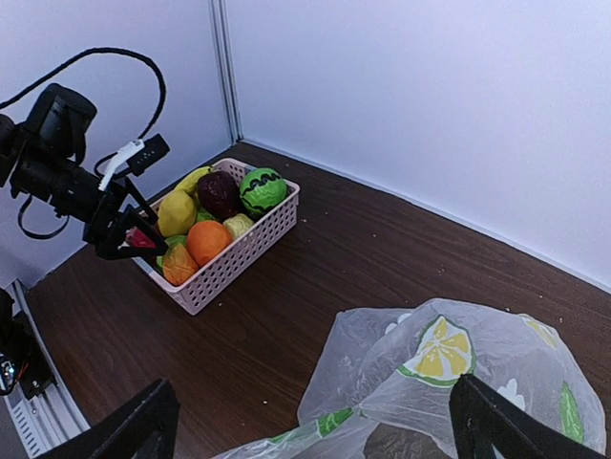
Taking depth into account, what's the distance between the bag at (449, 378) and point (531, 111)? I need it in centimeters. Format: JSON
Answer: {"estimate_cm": 49.9}
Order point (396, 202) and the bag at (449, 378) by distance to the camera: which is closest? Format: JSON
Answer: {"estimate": "bag at (449, 378)"}
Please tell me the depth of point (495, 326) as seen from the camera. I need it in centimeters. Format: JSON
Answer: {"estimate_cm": 20.3}
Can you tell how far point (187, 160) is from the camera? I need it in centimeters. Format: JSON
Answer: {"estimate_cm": 84.3}
